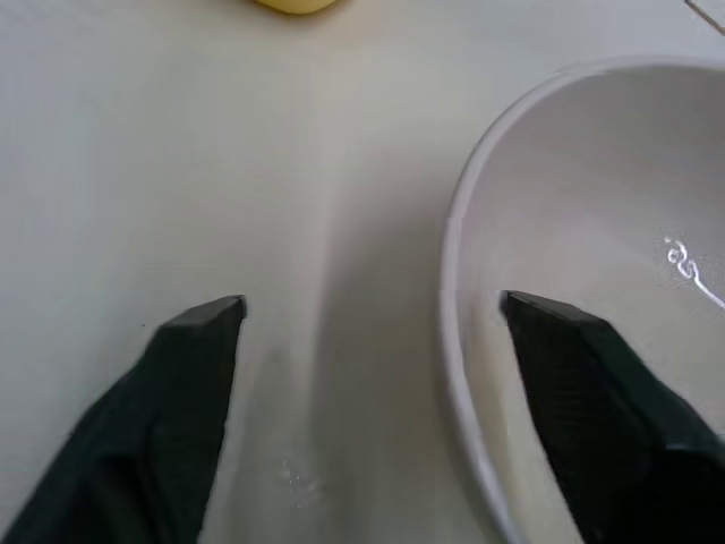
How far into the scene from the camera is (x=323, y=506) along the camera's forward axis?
0.102 meters

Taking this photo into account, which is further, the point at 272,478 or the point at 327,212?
the point at 327,212

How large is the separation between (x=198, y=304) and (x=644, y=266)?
13.4 centimetres

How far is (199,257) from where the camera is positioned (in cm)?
12.8

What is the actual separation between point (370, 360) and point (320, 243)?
0.039 m

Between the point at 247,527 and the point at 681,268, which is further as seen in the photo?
the point at 681,268

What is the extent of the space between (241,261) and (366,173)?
0.052 metres

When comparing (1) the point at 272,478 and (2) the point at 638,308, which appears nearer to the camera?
(1) the point at 272,478

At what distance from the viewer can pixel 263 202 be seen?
5.52 inches

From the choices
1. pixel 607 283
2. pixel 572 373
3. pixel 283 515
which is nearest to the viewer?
pixel 572 373

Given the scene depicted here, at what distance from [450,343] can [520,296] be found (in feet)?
0.070

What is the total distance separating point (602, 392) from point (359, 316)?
7.0 centimetres

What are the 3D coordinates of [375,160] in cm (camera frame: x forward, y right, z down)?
(15.4, 0.6, -3.8)

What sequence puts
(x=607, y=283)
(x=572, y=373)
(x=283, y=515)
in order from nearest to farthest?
(x=572, y=373)
(x=283, y=515)
(x=607, y=283)

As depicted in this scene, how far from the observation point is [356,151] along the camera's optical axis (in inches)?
6.09

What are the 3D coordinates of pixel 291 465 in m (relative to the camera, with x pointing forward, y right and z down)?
(0.105, -0.015, 0.046)

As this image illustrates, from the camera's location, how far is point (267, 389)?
4.41 inches

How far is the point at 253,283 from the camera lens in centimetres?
12.6

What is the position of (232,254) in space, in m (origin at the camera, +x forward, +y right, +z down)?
(0.130, -0.036, -0.005)

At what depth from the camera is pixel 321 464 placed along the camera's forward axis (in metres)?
0.106

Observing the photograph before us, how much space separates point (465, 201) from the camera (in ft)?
0.288

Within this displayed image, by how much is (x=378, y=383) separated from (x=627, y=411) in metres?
0.064

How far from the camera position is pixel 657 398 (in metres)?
0.061
